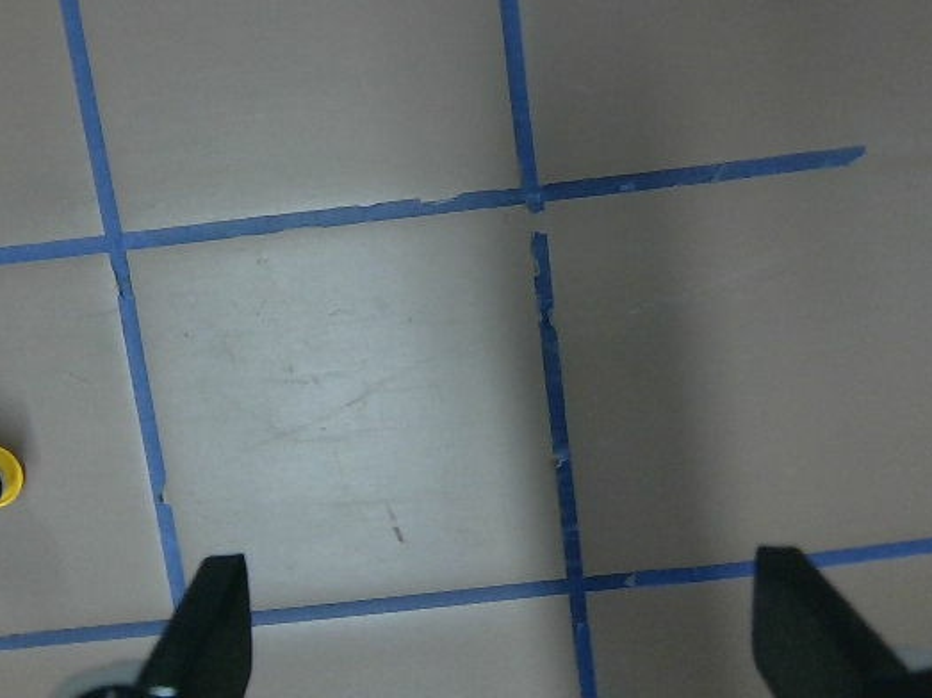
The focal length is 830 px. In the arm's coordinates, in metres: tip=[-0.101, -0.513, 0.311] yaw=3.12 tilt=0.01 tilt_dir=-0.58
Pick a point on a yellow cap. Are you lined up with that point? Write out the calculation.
Yellow cap: at (8, 467)
Going straight down, the gripper lands at: (463, 315)
Error right in the image ≈ -0.270 m
Error up in the image ≈ -0.084 m
Image right, in the arm's axes = (cos(yaw), sin(yaw)) = (cos(3.12), sin(3.12)) = (-1.000, 0.022)
Image up, in the arm's axes = (-sin(yaw), cos(yaw)) = (-0.022, -1.000)
Move = error right × image right + error up × image up = -0.270 × (-1.000, 0.022) + (-0.084) × (-0.022, -1.000) = (0.272, 0.078) m
Goal = tip + move = (-0.101, -0.513) + (0.272, 0.078) = (0.171, -0.435) m
Length of the move = √(0.272² + 0.078²) = 0.283 m
Lined up (within 0.02 m)? 0.283 ≥ 0.02, so no
